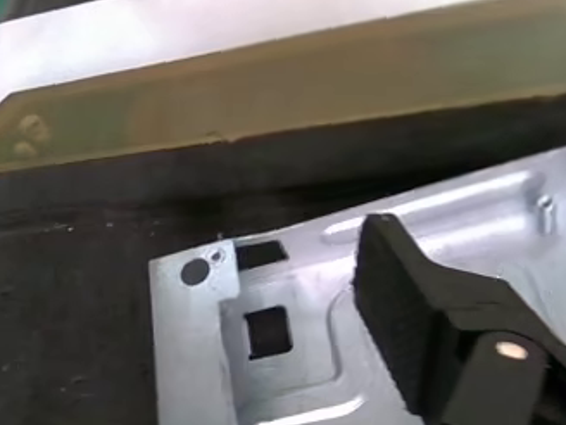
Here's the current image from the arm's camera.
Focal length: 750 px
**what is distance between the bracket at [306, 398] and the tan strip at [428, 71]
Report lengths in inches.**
approx 4.4 inches

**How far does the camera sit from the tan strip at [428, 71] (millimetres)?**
Roughly 252 millimetres.

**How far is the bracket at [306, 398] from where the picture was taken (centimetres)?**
Looks like 20.5 centimetres.

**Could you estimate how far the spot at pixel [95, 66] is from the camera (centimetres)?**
About 36.9 centimetres from the camera.

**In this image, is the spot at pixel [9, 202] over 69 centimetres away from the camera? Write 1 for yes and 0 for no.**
0

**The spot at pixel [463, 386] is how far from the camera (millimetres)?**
The spot at pixel [463, 386] sits about 112 millimetres away.

